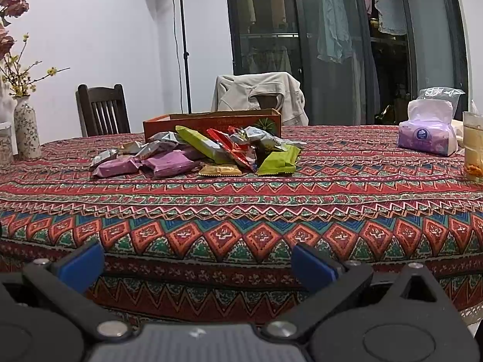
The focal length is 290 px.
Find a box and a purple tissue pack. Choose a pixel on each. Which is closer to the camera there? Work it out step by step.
Box: pixel (267, 120), depth: about 62.3 cm
Purple tissue pack: pixel (426, 132), depth: about 47.0 cm
Compare the depths: 47.0 < 62.3
Closer: purple tissue pack
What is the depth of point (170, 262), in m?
0.249
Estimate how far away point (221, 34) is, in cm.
206.3
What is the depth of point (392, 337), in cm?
4.4
